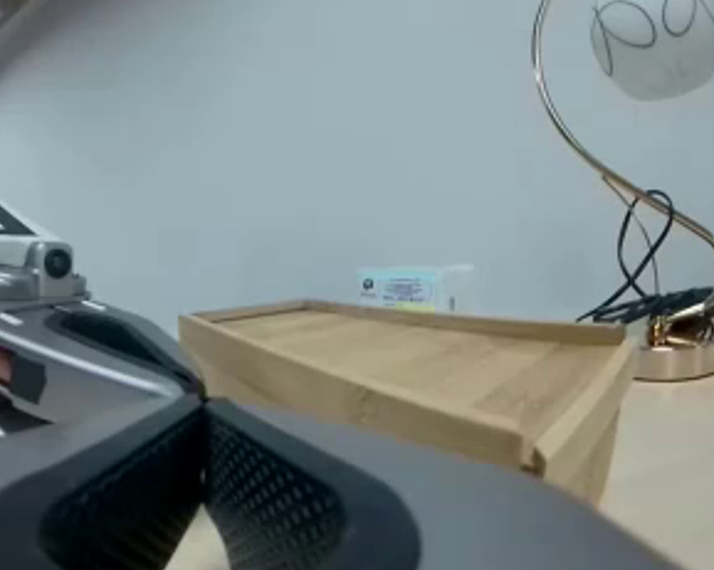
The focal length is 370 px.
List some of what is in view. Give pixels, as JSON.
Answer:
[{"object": "box", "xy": [418, 373]}]

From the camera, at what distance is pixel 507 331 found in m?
0.29

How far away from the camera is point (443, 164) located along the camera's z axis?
1096 mm

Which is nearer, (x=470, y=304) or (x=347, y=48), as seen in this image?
(x=470, y=304)

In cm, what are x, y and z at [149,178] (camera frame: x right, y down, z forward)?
(-82.8, -43.1, 132.1)

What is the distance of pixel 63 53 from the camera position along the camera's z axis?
1.35m

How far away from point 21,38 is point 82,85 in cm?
100.4

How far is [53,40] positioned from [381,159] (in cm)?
203.9

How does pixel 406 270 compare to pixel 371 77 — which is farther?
pixel 371 77

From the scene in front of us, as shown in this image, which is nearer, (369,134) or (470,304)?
(470,304)

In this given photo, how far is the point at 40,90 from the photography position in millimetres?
1431

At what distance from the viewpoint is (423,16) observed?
103.3cm

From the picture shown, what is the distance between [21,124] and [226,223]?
1724 mm

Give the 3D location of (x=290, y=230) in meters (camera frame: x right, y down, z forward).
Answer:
(-0.211, -0.176, 1.218)

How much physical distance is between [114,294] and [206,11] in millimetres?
1322

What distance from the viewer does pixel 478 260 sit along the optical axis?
3.648ft

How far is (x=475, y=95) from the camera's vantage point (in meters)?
1.05

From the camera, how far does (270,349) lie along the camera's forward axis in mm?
209
